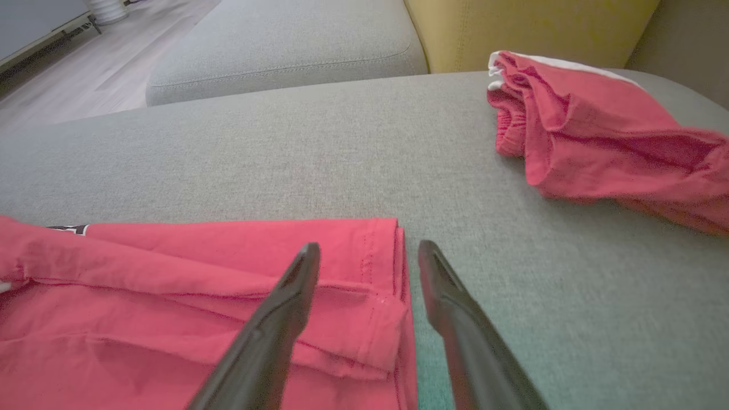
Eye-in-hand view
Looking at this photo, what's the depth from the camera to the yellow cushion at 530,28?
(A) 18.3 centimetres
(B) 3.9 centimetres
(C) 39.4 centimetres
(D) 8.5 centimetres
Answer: (C)
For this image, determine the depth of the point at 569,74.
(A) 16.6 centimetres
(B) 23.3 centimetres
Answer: (B)
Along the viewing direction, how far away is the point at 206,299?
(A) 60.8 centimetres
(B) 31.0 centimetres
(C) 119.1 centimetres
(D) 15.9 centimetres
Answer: (D)
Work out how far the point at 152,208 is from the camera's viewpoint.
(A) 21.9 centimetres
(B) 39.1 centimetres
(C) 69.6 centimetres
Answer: (A)
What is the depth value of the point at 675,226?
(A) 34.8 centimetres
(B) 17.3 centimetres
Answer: (B)
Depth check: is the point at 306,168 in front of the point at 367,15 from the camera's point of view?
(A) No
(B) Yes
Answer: (B)
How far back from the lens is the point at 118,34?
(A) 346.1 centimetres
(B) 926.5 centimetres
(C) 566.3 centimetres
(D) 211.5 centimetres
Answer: (D)
